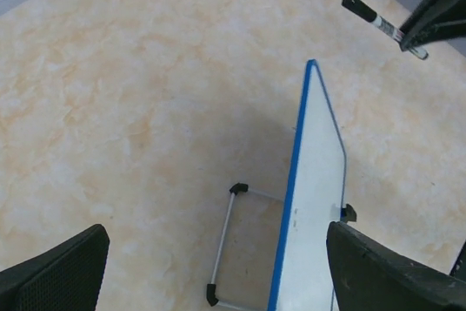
Input: What's the left-right separation from the fingertips to the marker seen at (353, 3)? Use mm.
Output: 124 millimeters right, approximately.
